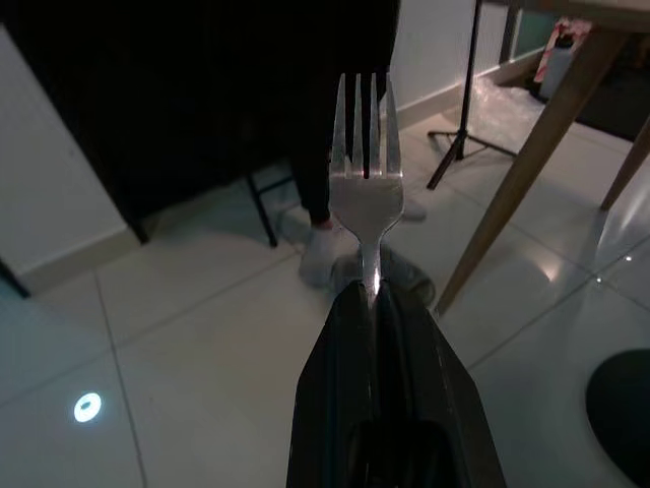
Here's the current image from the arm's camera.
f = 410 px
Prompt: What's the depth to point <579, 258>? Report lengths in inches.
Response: 40.8 in

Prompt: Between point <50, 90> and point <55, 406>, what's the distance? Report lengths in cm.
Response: 71.0 cm

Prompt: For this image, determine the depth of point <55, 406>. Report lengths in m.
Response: 0.916 m

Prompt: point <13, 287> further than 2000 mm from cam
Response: No

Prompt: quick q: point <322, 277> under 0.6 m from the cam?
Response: No

